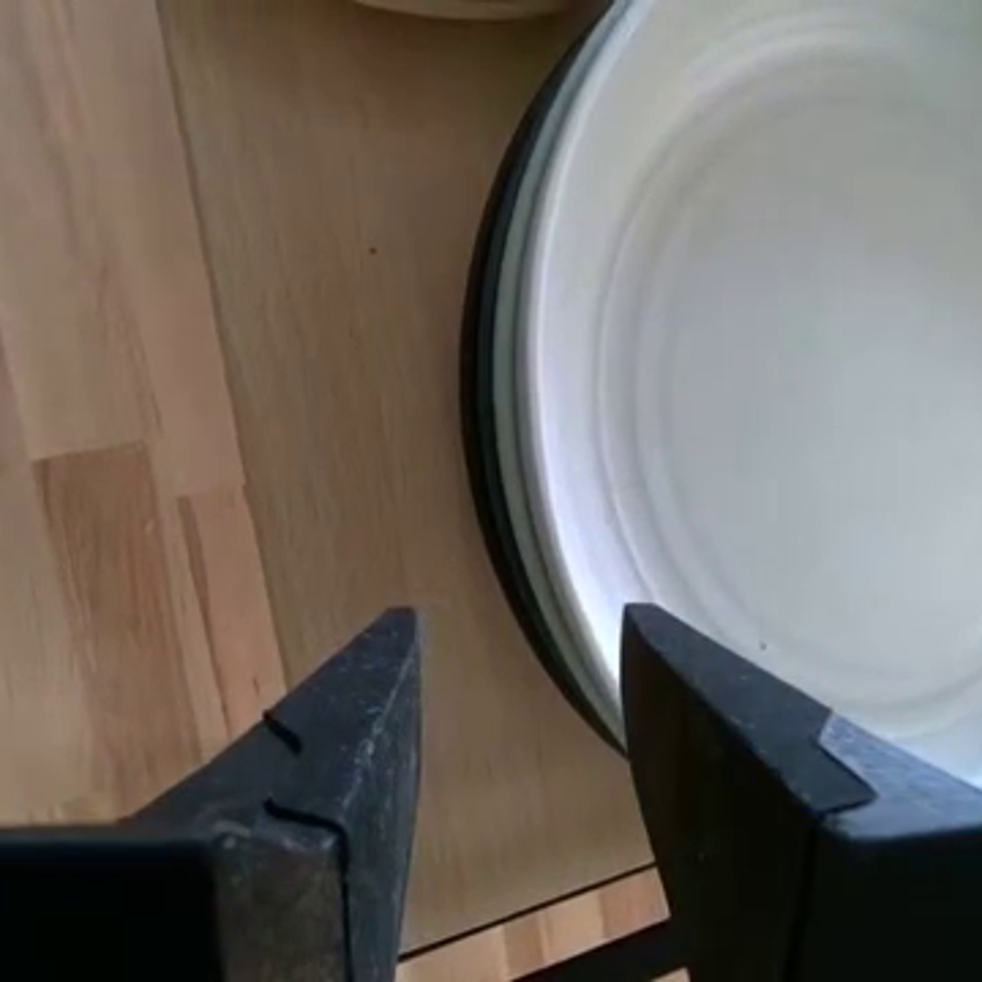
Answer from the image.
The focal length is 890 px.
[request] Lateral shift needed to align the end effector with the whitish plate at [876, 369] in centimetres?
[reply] Approximately 8.3 centimetres to the right.
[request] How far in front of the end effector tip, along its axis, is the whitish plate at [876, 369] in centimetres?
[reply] 9.3 centimetres ahead.
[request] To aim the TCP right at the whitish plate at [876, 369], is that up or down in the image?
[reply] Up, in the camera frame.
